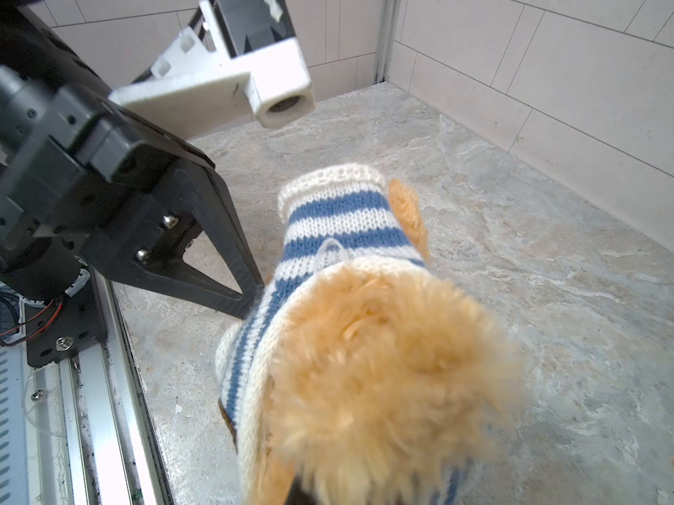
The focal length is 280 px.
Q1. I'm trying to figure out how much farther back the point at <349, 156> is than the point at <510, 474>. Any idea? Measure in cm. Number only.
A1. 30.5

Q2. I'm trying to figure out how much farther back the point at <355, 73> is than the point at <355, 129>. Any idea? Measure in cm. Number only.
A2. 15.7

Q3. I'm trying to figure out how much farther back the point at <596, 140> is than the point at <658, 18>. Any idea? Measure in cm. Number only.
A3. 8.7

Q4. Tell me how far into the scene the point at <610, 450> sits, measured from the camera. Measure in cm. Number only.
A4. 27.5

